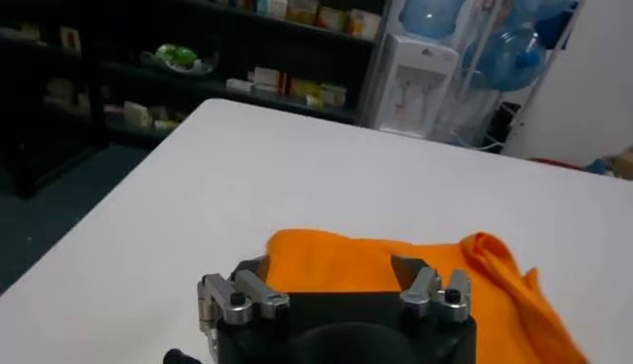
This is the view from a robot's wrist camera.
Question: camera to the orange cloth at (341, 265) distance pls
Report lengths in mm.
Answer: 303 mm

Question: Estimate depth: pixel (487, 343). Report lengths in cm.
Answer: 25.3 cm

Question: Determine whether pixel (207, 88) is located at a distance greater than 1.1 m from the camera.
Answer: Yes

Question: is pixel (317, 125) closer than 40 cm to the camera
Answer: No

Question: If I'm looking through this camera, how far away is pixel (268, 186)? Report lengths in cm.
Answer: 40.9 cm

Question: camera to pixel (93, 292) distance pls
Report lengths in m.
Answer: 0.243 m

